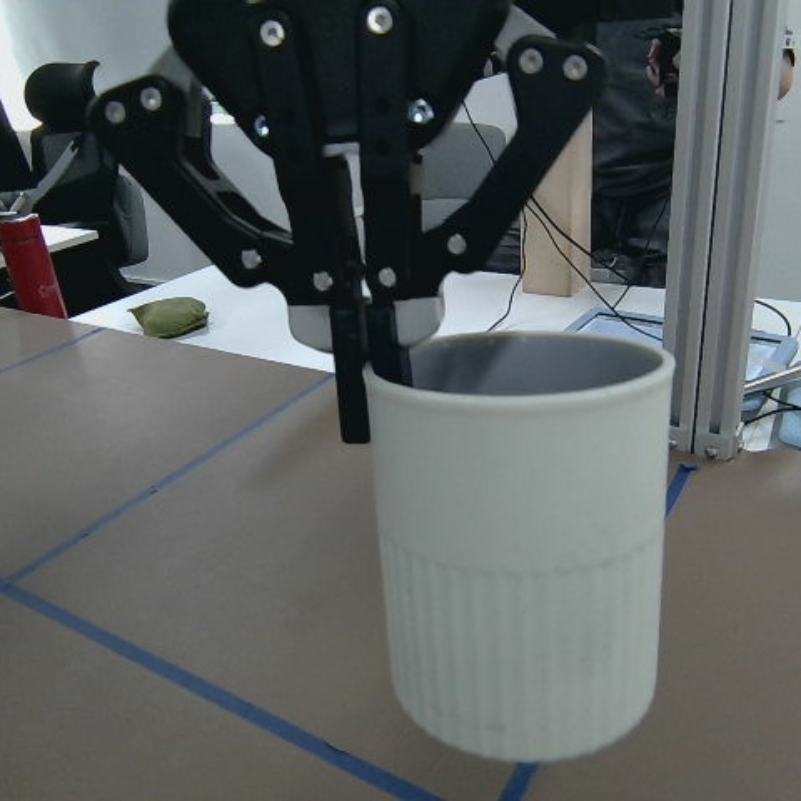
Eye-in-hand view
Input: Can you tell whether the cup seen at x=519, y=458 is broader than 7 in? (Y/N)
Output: N
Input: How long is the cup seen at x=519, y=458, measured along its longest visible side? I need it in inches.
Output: 5.2 in
